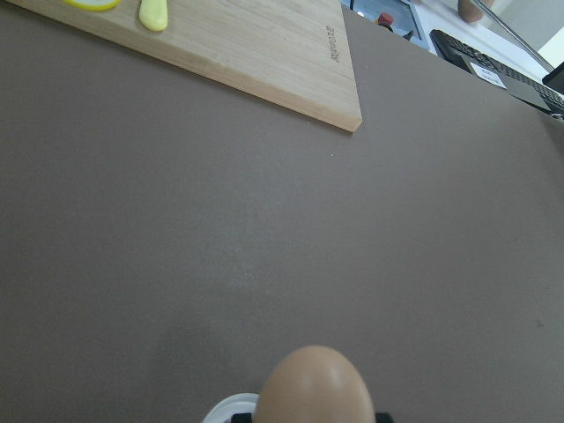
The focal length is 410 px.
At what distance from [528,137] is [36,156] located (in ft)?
2.09

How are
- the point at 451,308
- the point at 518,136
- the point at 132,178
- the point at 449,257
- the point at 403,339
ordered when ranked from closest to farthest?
the point at 132,178 < the point at 403,339 < the point at 451,308 < the point at 449,257 < the point at 518,136

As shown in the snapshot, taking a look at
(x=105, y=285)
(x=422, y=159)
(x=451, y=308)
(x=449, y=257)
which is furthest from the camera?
(x=422, y=159)

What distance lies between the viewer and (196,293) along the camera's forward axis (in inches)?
9.28

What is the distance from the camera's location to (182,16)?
36.3cm

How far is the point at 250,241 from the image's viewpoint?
0.901ft

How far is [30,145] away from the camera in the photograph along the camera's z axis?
244 millimetres

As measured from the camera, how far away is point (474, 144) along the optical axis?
1.692 ft

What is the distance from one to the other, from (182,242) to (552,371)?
0.31m

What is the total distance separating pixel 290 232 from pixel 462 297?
0.16 metres

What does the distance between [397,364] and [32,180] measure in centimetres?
25.0

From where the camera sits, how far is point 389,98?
0.49 meters

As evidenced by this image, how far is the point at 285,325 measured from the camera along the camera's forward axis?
24.9cm

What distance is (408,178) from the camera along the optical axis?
0.41 metres

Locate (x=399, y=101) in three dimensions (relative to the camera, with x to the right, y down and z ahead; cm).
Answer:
(14.0, -13.4, 49.1)

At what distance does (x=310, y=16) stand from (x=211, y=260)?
0.35m

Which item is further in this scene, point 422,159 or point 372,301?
point 422,159

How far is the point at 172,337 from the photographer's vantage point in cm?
21.6

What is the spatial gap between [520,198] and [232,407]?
1.418 feet

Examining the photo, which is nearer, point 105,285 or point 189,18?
point 105,285

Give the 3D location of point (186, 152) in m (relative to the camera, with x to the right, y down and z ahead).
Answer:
(-0.069, -0.044, 0.296)

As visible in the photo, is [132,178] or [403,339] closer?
[132,178]

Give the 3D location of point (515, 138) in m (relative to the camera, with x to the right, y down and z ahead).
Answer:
(0.333, -0.108, 0.586)
